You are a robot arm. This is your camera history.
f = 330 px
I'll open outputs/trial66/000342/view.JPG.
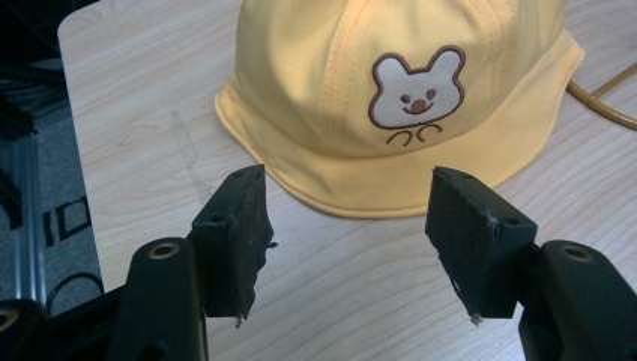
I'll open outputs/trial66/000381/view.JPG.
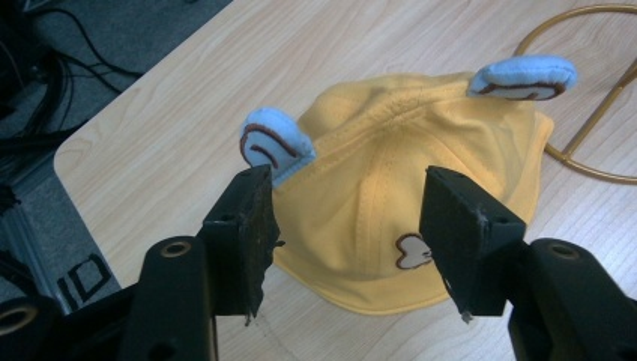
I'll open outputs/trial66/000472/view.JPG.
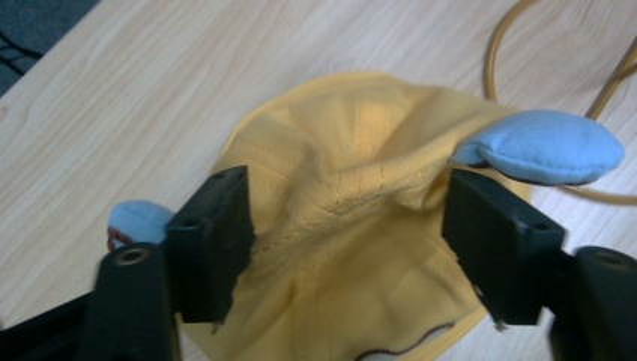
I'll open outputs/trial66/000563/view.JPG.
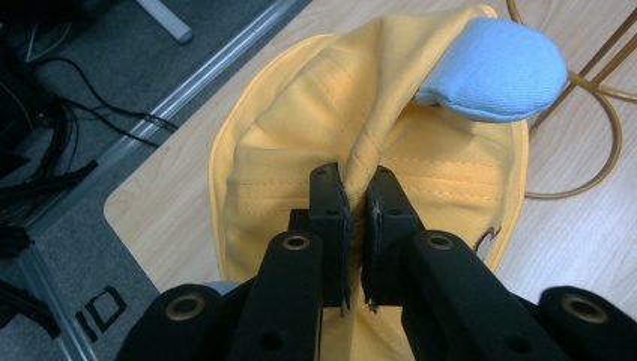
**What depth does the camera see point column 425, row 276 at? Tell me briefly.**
0.064 m, roughly.

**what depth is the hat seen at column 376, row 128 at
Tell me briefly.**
0.102 m or so.

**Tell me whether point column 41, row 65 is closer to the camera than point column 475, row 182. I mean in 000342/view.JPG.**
No

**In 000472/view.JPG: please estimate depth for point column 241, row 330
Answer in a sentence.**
That's 0.101 m.

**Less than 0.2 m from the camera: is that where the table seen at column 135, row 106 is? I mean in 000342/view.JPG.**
No

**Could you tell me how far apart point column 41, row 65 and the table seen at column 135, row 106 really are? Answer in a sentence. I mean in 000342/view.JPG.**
It comes to 1.256 m.

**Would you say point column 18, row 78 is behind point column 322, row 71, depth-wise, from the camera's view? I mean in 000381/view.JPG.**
Yes

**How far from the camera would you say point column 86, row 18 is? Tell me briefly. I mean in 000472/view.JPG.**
Somewhere near 0.265 m.

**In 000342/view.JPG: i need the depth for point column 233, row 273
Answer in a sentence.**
It's roughly 0.075 m from the lens.

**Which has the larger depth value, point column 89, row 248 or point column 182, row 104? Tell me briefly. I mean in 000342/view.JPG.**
Point column 89, row 248, by depth.

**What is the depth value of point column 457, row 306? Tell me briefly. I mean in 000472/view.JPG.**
Depth: 0.097 m.

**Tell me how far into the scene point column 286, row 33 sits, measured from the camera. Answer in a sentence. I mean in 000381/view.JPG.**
The camera is 0.334 m from point column 286, row 33.

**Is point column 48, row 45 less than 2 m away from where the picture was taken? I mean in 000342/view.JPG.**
Yes

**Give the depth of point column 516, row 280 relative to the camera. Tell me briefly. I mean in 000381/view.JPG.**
0.074 m, roughly.

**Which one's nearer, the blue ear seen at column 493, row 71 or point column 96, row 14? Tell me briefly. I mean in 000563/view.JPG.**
Looks like the blue ear seen at column 493, row 71.

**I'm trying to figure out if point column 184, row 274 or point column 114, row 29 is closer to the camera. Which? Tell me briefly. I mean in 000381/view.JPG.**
Should be point column 184, row 274.

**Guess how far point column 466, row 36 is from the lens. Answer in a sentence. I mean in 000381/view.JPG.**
It's 0.297 m away.

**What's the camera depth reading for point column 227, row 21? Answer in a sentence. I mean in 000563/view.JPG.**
It's roughly 1.325 m from the lens.

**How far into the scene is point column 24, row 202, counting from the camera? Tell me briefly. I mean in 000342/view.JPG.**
1.012 m, roughly.

